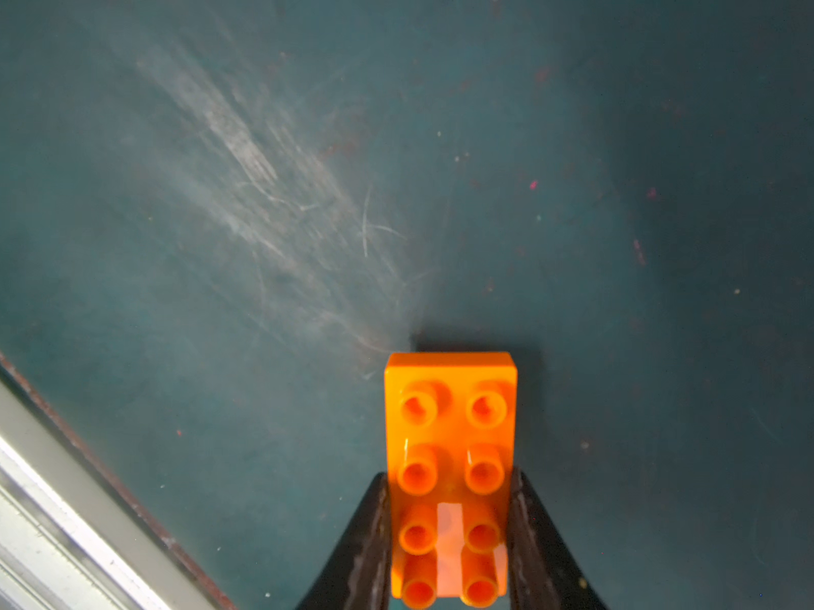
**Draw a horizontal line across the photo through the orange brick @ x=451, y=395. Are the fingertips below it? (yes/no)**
yes

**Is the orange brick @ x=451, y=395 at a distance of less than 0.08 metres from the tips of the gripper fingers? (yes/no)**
yes

